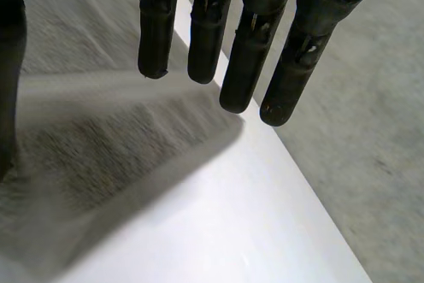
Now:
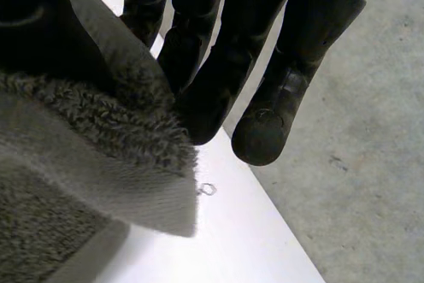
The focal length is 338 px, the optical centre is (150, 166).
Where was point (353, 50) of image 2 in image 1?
[401, 67]
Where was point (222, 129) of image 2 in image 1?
[275, 133]
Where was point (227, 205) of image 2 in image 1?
[286, 201]
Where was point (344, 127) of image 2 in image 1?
[389, 135]
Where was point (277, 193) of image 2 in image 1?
[323, 191]
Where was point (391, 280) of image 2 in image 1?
out of view
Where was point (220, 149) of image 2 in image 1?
[276, 151]
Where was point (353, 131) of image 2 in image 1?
[397, 139]
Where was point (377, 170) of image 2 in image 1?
[419, 174]
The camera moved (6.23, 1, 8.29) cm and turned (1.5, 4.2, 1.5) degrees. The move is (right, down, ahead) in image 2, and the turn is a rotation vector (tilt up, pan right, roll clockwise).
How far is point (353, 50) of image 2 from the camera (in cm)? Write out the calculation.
Same point in image 1: (401, 67)
Lens distortion: small
Without the rotation = (401, 67) rotated by (-1.5, -4.2, -1.5) degrees = (361, 75)
Disparity in y = 75 - 50 = 25 px
Pixels from centre = 75 - 166 = -91 px
Depth = (focal length × move down - pixels from centre × move ahead) / disparity = (338 × 1 - (-91) × 8.29) / 25 = (338 - (-754.39)) / 25 = 1092.39 / 25 = 43.7 cm
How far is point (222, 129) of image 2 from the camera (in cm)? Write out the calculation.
Same point in image 1: (275, 133)
Lens distortion: small
Without the rotation = (275, 133) rotated by (-1.5, -4.2, -1.5) degrees = (247, 140)
Disparity in x = 247 - 222 = 25 px
Pixels from centre = 247 - 150 = 97 px
Depth = (focal length × move right - pixels from centre × move ahead) / disparity = (338 × 6.23 - 97 × 8.29) / 25 = (2105.74 - 804.13) / 25 = 1301.61 / 25 = 52.1 cm
